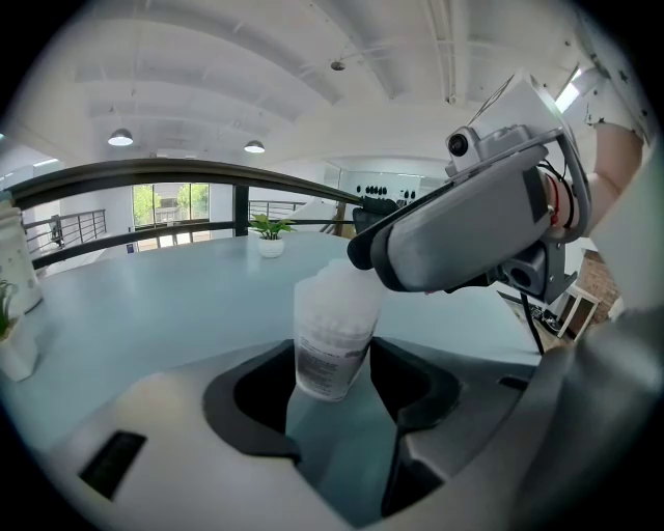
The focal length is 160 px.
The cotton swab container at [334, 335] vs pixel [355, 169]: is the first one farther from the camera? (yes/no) no
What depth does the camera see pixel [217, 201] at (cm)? about 422.1 centimeters
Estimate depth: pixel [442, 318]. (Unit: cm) about 18.9 centimeters
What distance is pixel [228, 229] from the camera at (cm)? about 56.4 centimeters
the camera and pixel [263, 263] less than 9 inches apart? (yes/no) no
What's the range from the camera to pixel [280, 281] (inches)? about 9.4 inches
